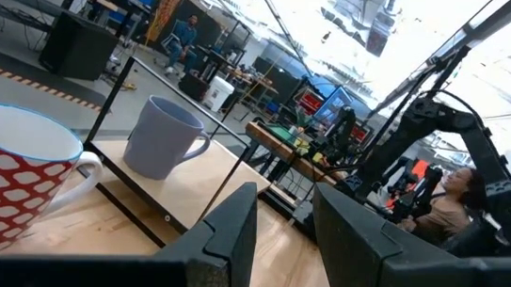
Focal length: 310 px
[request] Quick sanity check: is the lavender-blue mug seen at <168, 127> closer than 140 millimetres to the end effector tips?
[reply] no
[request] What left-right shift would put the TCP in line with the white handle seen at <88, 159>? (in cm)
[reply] Approximately 17.7 centimetres left.
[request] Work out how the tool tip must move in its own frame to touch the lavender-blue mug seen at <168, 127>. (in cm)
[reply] Move 13.2 centimetres left, 6.0 centimetres down and 28.3 centimetres forward.
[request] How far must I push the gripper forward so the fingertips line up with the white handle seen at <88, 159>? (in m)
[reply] 0.172 metres in the pointing direction.
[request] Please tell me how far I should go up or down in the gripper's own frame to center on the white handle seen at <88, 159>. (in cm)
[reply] For the arm to point straight at the white handle seen at <88, 159>, its up/down shift in the end effector's frame is 5.8 centimetres down.
